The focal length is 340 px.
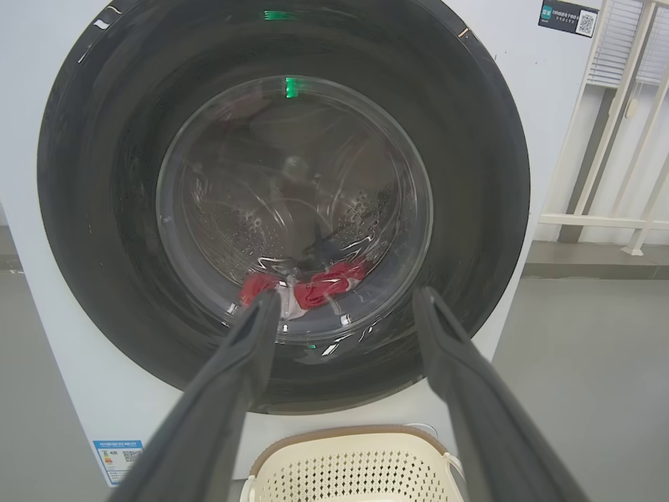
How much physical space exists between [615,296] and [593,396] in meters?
0.729

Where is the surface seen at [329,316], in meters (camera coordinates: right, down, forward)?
(-0.007, 0.095, 0.480)

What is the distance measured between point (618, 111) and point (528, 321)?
0.913 m

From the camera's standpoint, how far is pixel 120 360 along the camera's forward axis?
1.439 feet

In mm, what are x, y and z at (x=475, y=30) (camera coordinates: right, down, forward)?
(140, -220, 335)

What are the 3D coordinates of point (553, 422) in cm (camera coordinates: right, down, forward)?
(50.8, 39.9, 73.2)

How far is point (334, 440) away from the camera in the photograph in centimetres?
52.4

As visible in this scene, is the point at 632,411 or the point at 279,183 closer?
the point at 279,183

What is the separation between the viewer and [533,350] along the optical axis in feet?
3.234

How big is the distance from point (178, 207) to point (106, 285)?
114 millimetres

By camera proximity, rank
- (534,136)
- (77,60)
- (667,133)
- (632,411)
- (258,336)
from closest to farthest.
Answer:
(258,336), (77,60), (534,136), (632,411), (667,133)

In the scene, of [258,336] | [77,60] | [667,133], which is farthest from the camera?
[667,133]

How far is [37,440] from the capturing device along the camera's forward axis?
0.636 meters

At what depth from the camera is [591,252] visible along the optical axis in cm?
151.0

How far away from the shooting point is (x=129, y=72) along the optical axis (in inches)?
11.44

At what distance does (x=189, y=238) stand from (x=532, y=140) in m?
0.428

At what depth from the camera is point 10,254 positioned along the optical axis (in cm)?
104.7

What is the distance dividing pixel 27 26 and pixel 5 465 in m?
0.741

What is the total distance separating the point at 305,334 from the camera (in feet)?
1.558

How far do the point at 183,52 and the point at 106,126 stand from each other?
0.096 meters

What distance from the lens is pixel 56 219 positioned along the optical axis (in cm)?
32.6

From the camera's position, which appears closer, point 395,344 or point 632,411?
point 395,344

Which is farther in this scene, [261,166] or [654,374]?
[654,374]
